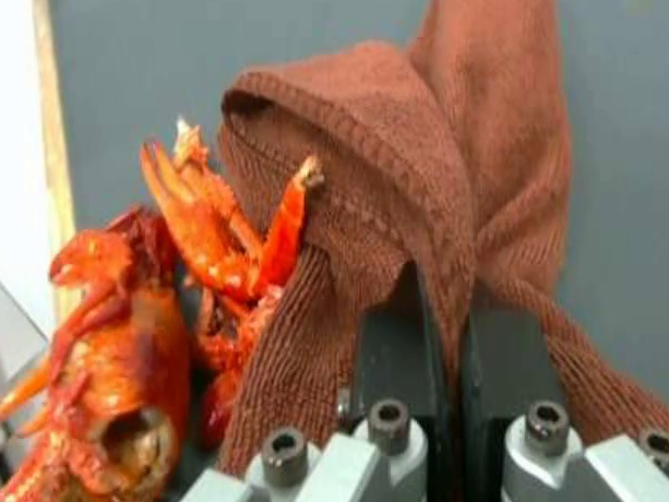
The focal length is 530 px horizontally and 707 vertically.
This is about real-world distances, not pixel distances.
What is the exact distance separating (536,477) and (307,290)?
0.259 feet

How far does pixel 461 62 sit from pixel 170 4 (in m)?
0.184

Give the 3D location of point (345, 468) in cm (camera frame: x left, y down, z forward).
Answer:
(-0.2, 2.3, 7.6)

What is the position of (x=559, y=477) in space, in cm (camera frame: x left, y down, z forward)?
(-3.5, 2.6, 7.9)

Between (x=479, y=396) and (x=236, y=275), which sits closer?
(x=479, y=396)

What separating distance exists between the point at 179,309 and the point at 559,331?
118mm

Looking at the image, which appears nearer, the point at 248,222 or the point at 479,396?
the point at 479,396

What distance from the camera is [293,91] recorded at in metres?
0.145

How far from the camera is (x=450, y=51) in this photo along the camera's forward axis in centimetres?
17.1

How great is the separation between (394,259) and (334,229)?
0.067 feet

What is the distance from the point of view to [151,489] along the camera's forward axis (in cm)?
15.4

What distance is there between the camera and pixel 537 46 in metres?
0.167

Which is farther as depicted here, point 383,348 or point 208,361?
point 208,361

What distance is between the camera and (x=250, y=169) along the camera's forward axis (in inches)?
6.61

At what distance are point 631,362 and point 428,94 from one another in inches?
3.25

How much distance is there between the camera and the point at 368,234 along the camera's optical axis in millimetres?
142

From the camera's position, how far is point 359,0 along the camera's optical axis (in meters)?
0.260

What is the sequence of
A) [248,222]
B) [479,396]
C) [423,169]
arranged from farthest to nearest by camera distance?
[248,222] > [423,169] > [479,396]

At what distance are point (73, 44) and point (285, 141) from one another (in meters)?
0.187

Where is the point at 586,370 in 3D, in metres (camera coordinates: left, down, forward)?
(-0.059, 0.021, 0.119)

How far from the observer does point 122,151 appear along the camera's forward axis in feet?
0.793

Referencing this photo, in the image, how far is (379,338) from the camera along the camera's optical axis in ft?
0.347

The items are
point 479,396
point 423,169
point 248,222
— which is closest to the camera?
point 479,396
